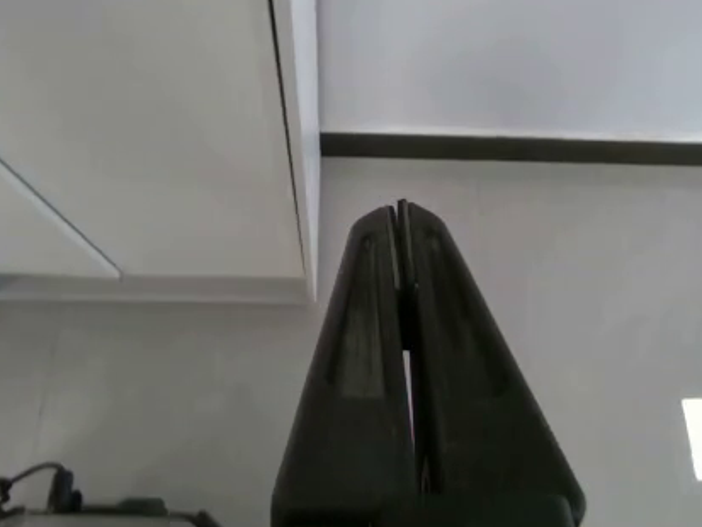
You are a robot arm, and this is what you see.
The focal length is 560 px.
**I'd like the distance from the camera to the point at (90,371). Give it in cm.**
Approximately 92.4 centimeters.

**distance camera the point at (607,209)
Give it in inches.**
Approximately 41.0 inches.

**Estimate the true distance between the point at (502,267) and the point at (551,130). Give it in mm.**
Approximately 325 millimeters.

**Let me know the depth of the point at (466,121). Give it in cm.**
Approximately 109.1 centimeters.

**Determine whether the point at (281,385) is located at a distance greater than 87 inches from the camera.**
No.

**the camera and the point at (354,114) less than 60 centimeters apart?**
No.

